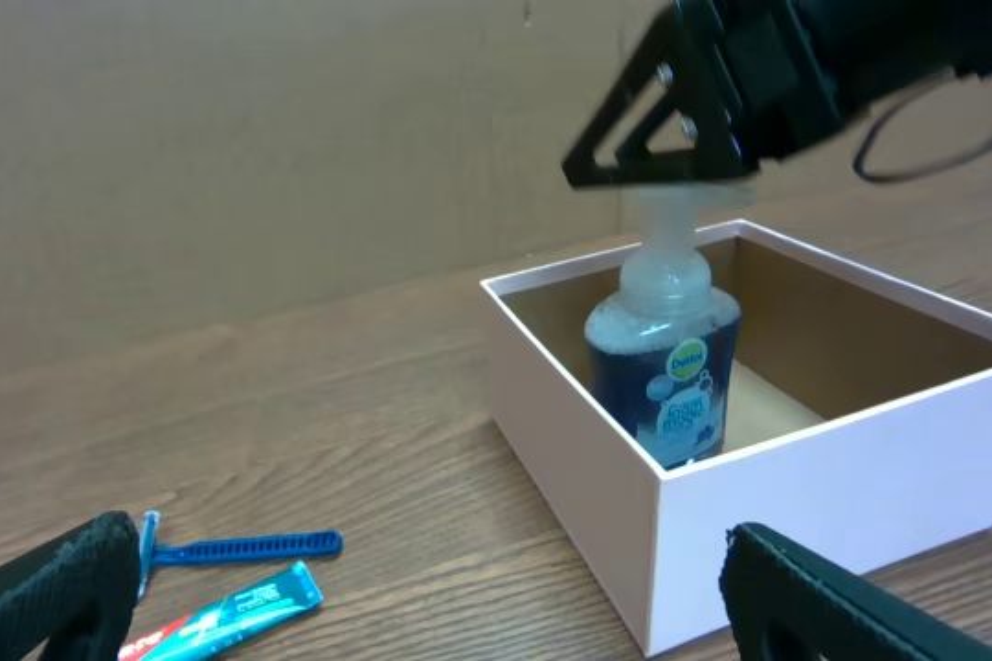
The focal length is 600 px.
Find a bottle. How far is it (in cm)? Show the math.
Pixel: (664, 327)
Opposite edges: (591, 314), (738, 335)
Size in pixels = √((738 − 591)² + (335 − 314)²) = 148 px
Real size ≈ 7.2 cm
Distance from the camera = focal length × real size / size in pixels = 600 × 7.2 / 148 = 29.2 cm
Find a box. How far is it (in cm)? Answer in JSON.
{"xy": [868, 459], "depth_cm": 22.0}
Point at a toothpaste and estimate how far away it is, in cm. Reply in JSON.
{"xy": [232, 621], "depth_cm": 27.8}
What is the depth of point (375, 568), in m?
0.309
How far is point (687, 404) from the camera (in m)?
0.299
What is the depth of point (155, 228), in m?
0.548
